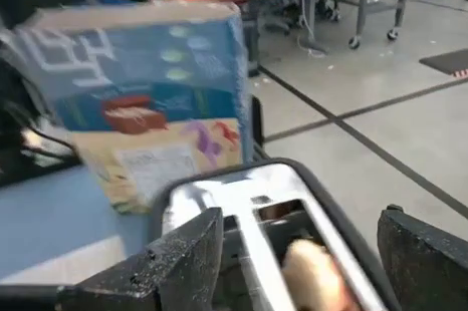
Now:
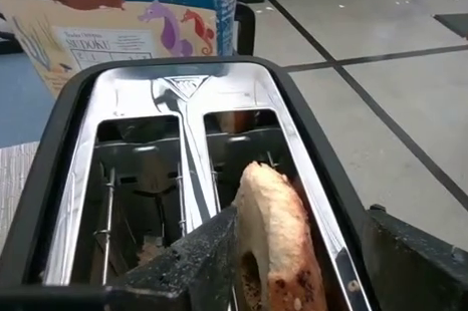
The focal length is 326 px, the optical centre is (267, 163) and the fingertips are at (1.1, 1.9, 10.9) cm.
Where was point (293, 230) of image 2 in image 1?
[334, 283]
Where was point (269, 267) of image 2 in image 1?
out of view
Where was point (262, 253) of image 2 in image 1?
[314, 304]
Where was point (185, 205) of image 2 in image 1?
[249, 279]
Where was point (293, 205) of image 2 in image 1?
[331, 266]
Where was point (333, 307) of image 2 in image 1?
out of view
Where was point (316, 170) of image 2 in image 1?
[341, 237]
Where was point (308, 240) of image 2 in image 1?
[346, 288]
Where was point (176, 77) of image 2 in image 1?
[225, 184]
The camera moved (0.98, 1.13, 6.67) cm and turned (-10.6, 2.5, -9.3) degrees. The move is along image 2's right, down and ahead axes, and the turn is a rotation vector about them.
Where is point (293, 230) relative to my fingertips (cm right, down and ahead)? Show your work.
Match in image 1: (334, 283)
Lens distortion: small
Without the rotation = (334, 283) rotated by (10.6, -2.5, 9.3) degrees = (302, 225)
Parallax in x = 302 - 293 = 9 px, too small to triangulate
Depth ~ 9.9 cm
Right of the camera = (x - centre x) * depth / focal length = (293 - 267) * 9.9 / 326 = 0.8 cm
Down from the camera = (y - centre y) * depth / focal length = (230 - 163) * 9.9 / 326 = 2.0 cm
Offset = (right, down, depth) - fingertips = (0.8, 2.0, 9.9) - (1.1, 1.9, 10.9) = (-0.3, 0.1, -1.0) cm
If I closed now, would that point be between the fingertips? yes
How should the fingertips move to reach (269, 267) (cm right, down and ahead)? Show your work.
Match in image 1: out of view, so can't triangulate
Depth ~ 9.2 cm
Right of the camera = (x - centre x) * depth / focal length = (269 - 267) * 9.2 / 326 = 0.1 cm
Down from the camera = (y - centre y) * depth / focal length = (267 - 163) * 9.2 / 326 = 2.9 cm
Offset = (right, down, depth) - fingertips = (0.1, 2.9, 9.2) - (1.1, 1.9, 10.9) = (-1.0, 1.0, -1.7) cm
If I closed now, would that point be between the fingertips? yes
